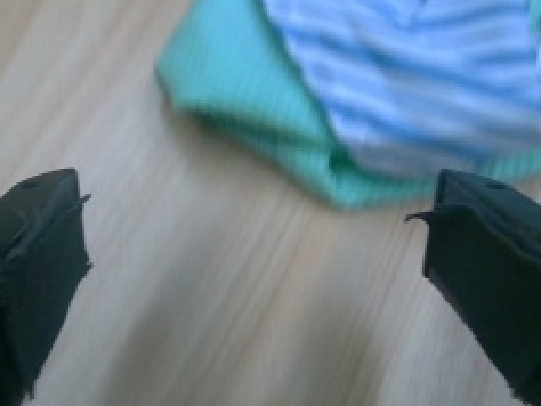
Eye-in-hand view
- distance camera the striped cloth at x=423, y=37
(Unit: cm)
- Approximately 14.6 cm.
- Quick one: depth of the surface at x=259, y=352? (Unit: cm)
- Approximately 12.0 cm.
- Camera distance of the surface at x=434, y=87? (Unit: cm)
- Approximately 13.5 cm.
